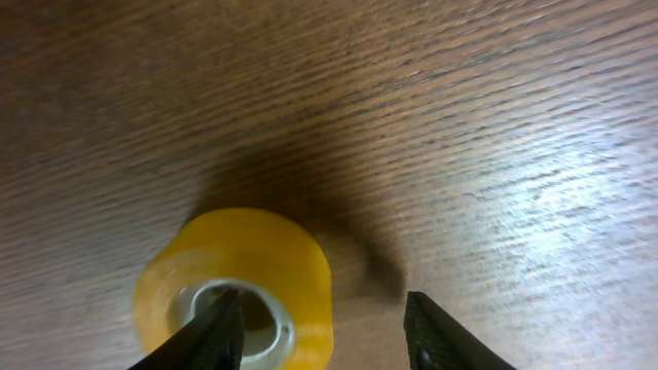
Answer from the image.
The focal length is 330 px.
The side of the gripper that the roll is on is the left.
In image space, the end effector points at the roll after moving up.
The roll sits 7.9 centimetres from the camera.
